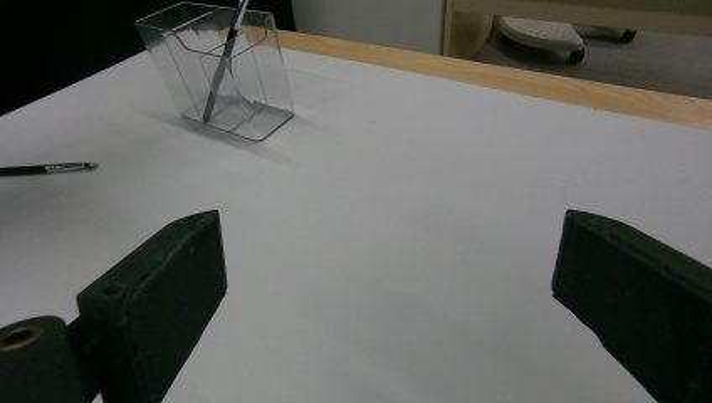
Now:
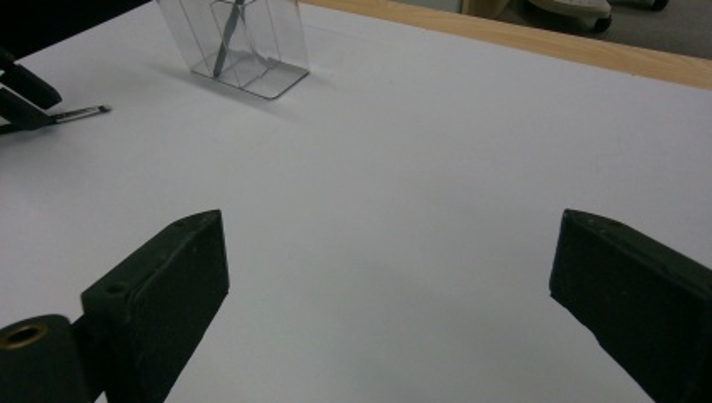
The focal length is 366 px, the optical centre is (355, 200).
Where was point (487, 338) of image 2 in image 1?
[468, 367]
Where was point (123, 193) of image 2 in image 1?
[114, 237]
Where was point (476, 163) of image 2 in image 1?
[453, 197]
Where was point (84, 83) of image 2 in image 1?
[78, 129]
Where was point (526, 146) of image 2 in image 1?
[500, 179]
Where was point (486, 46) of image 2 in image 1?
[460, 85]
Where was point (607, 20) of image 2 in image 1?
[580, 53]
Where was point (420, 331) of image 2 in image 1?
[403, 363]
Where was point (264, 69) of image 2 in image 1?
[251, 113]
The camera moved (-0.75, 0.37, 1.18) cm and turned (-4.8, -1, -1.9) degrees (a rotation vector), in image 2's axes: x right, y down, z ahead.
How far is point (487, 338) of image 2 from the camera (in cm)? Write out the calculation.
Match in image 1: (468, 367)
Lens distortion: small
Without the rotation = (468, 367) rotated by (4.8, 1, 1.9) degrees = (466, 336)
Disparity in x = 466 − 487 = -21 px
Pixels from centre = 466 − 355 = 111 px
Depth = (focal length × move right − pixels from centre × move ahead) ÷ disparity = (366 × (-0.75) − 111 × 1.18) ÷ (-21) = (-274.5 − 130.98) ÷ (-21) = -405.48 ÷ (-21) = 19.3 cm
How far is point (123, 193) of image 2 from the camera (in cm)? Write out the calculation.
Match in image 1: (114, 237)
Lens distortion: small
Without the rotation = (114, 237) rotated by (4.8, 1, 1.9) degrees = (123, 198)
Disparity in y = 198 − 193 = 5 px, too small to triangulate
Estimated depth ≈ 27.3 cm
